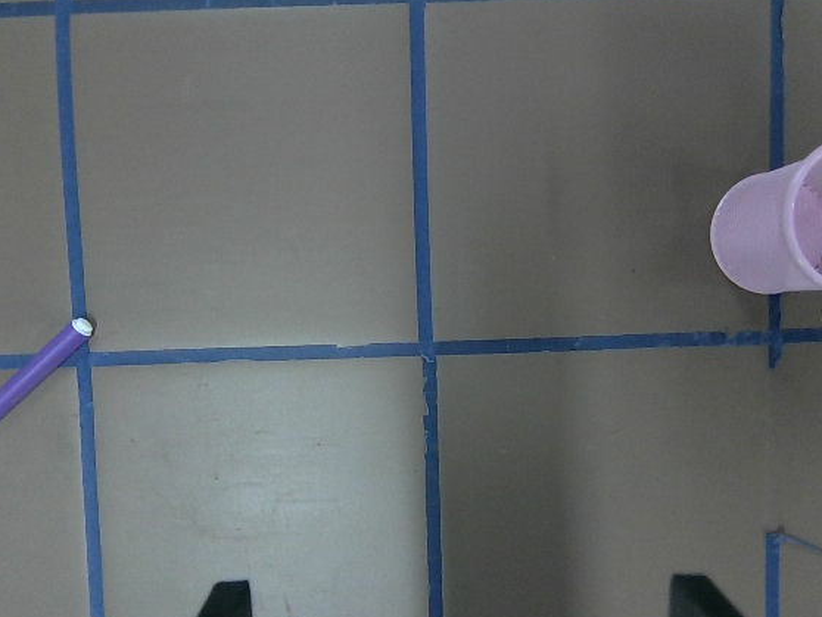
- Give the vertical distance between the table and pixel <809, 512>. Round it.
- It's 0 centimetres up.
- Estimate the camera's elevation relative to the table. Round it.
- It's 47 centimetres up.
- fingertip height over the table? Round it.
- I'd estimate 32 centimetres.
